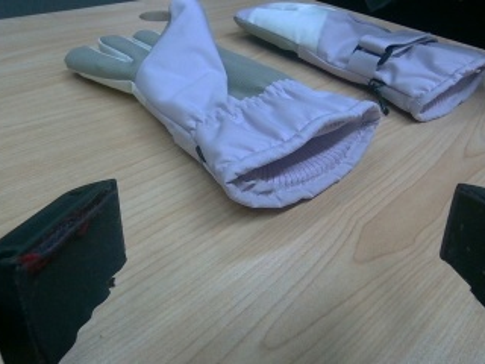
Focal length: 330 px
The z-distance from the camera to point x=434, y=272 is 14.7 cm.
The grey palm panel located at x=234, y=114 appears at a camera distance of 18.8 cm.
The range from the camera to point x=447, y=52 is 25.8 cm.
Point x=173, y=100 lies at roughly 19.6 cm from the camera.
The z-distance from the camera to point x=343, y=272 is 14.6 cm.
